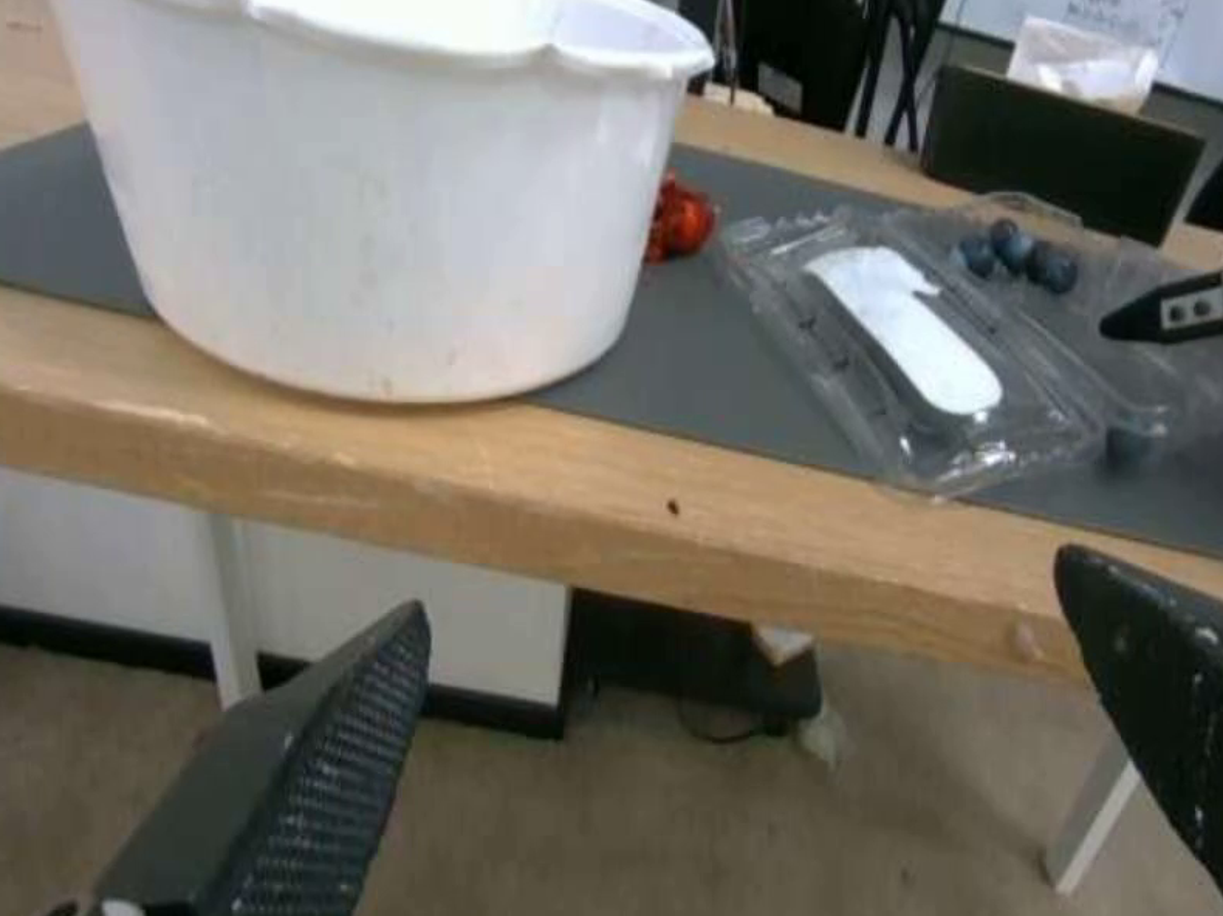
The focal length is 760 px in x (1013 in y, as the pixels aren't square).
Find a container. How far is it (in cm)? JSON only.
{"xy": [383, 175], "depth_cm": 20.2}
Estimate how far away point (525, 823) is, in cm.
113.2
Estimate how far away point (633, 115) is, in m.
0.23
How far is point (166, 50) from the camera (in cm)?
19.0
